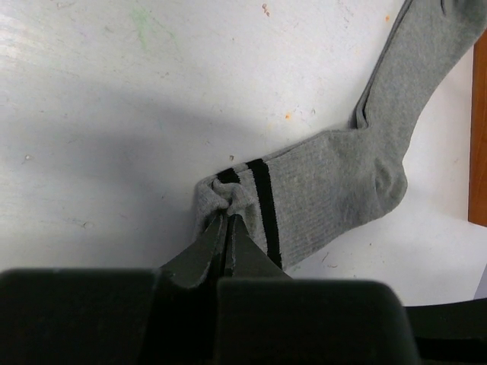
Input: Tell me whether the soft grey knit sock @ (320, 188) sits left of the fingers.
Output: Nope
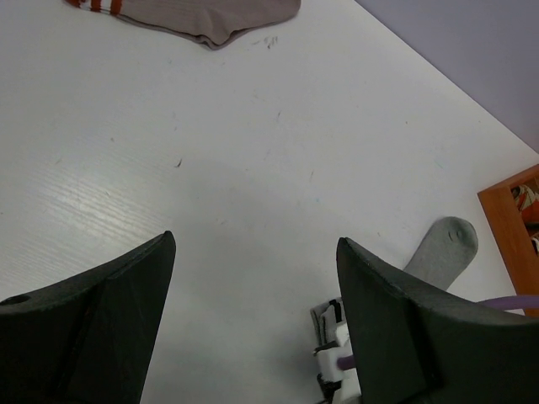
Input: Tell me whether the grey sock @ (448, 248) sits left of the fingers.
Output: Nope
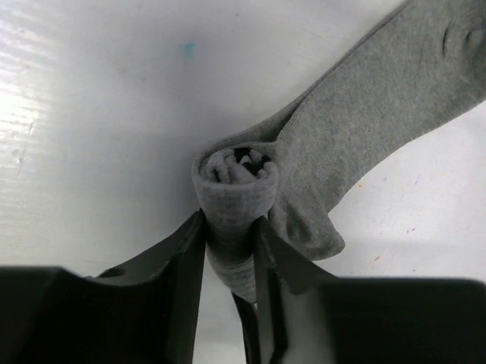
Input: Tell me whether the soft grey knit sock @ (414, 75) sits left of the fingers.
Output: Nope
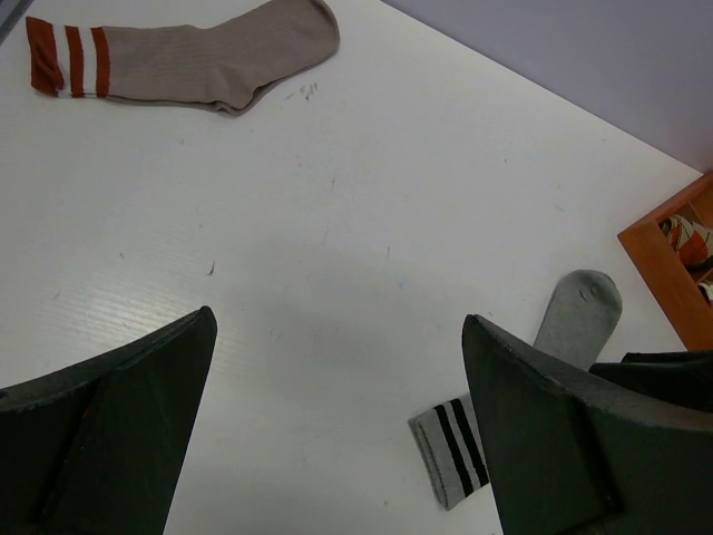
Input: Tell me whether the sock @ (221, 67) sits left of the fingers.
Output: Yep
